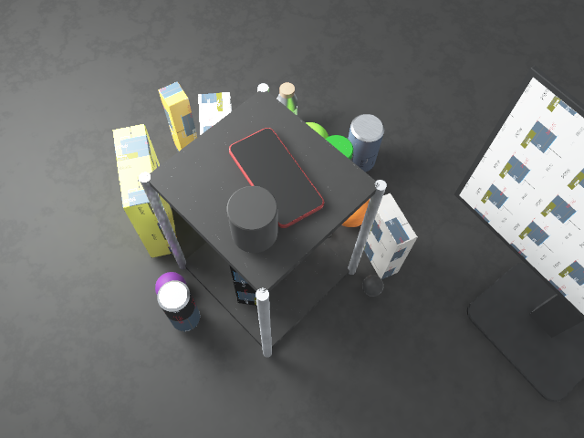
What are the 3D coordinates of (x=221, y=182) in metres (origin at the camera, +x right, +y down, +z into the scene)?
(-0.097, -0.051, 0.742)

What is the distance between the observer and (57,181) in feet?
3.668

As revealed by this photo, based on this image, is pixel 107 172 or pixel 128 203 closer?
pixel 128 203

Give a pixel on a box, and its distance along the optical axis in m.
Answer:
(178, 115), 1.000 m

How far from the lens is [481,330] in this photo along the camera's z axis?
0.992m

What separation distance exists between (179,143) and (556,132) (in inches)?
26.83

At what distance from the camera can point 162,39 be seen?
1.294 meters

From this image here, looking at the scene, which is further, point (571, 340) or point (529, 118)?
point (571, 340)

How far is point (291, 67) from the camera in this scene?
1264 millimetres

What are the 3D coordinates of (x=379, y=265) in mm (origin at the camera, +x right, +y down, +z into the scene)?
(163, 86, 1013)

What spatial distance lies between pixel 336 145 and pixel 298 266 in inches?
9.45

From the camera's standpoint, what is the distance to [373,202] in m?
0.776

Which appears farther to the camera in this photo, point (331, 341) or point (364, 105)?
point (364, 105)

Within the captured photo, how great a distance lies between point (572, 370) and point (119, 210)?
901 millimetres

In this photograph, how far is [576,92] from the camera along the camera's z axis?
4.101 ft

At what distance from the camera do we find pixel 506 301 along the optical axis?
101.4 centimetres

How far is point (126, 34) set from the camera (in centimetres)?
129.9

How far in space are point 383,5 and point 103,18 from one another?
692 mm
